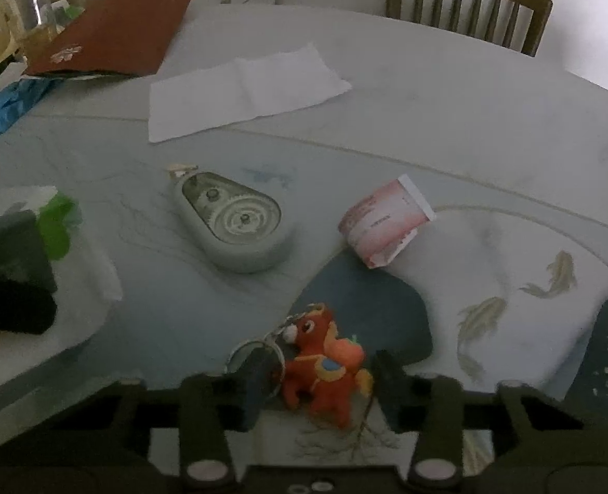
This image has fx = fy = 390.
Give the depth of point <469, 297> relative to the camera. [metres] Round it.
0.19 metres
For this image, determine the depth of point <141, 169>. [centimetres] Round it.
26 centimetres
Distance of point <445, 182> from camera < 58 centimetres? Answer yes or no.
yes
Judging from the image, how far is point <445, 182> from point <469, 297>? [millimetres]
87 millimetres
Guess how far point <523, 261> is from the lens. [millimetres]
200 millimetres
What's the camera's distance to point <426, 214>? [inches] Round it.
7 inches
